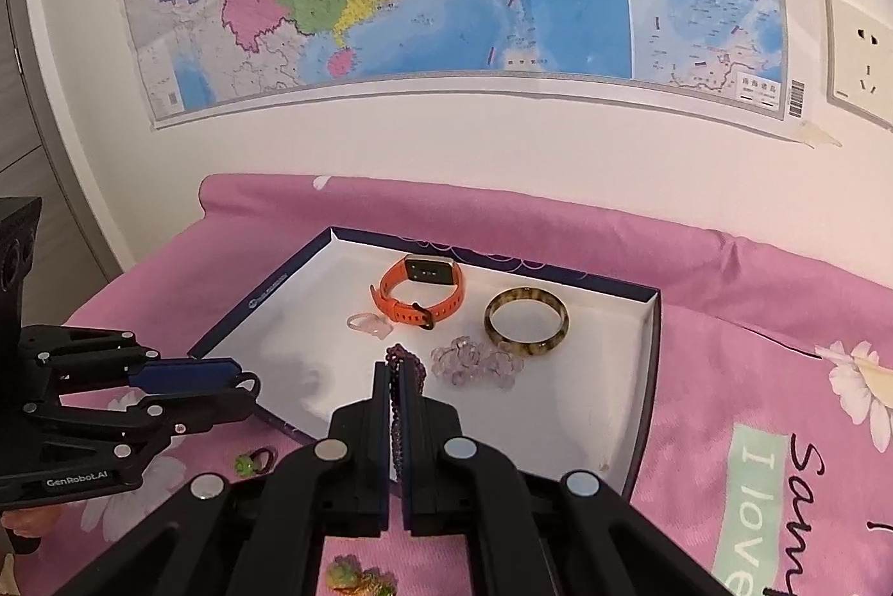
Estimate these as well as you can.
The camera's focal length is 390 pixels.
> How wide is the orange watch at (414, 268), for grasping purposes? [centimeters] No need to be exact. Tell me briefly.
Just about 7 cm.
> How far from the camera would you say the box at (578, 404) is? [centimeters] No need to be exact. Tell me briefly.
About 21 cm.
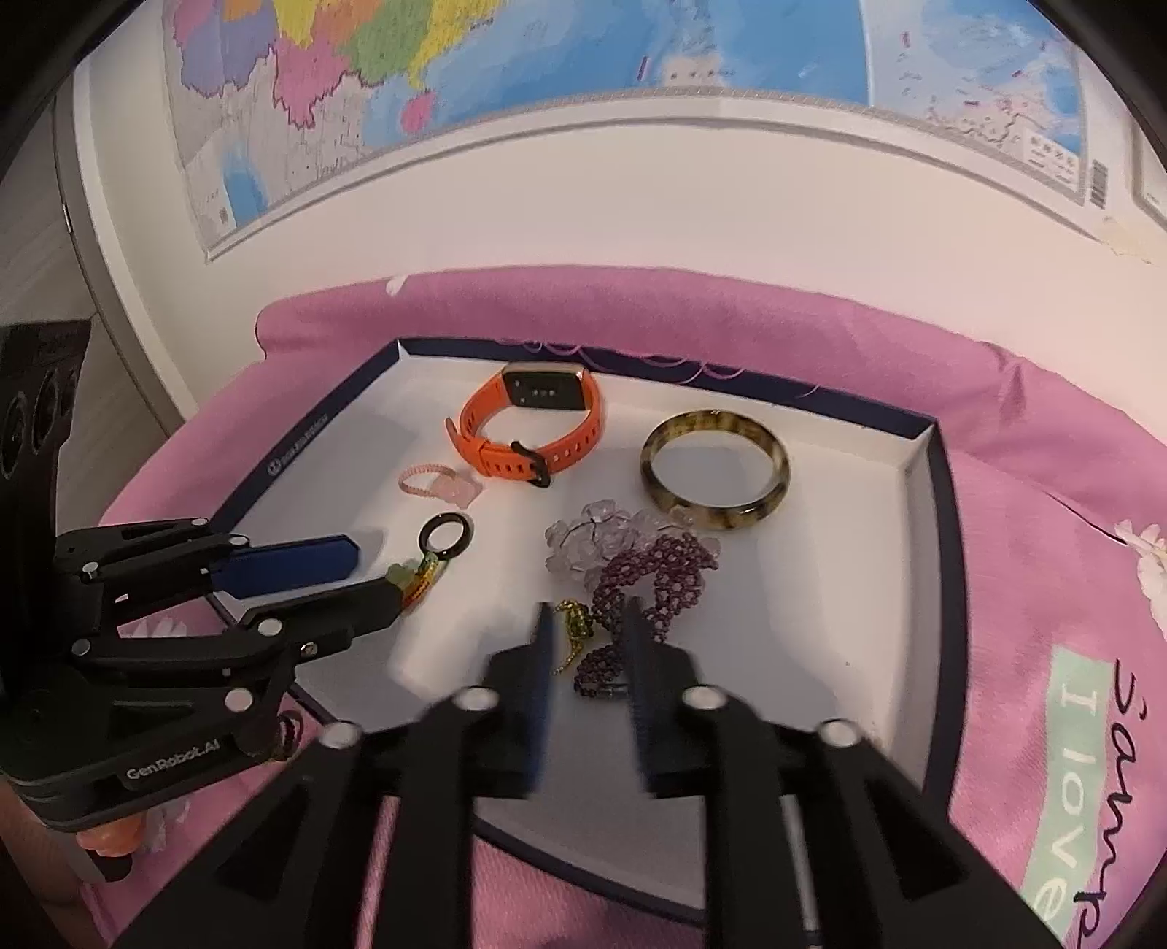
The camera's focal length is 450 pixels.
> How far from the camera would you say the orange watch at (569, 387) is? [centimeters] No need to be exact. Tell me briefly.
About 21 cm.
